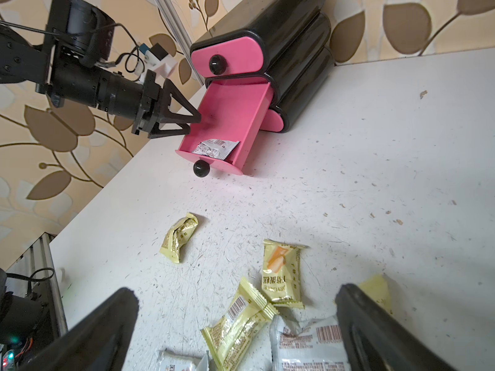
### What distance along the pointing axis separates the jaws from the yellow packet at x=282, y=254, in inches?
4.9

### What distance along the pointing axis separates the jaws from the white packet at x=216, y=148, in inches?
11.5

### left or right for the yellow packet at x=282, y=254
right

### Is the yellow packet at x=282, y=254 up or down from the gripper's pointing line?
down

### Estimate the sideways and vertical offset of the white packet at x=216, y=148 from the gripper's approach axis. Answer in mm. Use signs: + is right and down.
[-29, 27]

